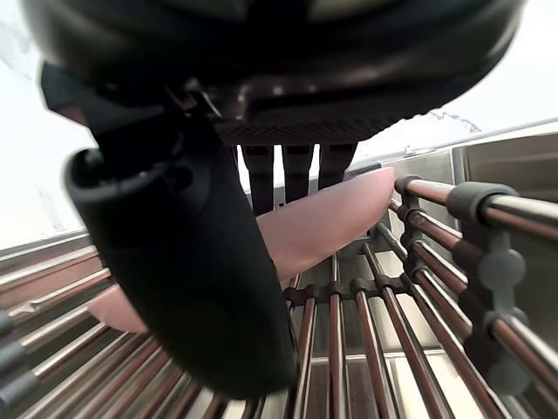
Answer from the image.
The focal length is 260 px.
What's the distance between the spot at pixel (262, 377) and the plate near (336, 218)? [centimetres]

approx. 5.3 cm

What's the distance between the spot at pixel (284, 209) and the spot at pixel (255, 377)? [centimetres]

approx. 5.6 cm

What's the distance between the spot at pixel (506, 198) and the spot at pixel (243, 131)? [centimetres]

approx. 5.8 cm

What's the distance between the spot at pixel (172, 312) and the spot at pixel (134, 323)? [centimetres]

approx. 7.6 cm

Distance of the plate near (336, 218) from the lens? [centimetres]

approx. 9.3 cm

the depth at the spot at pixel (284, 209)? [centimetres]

approx. 10.2 cm

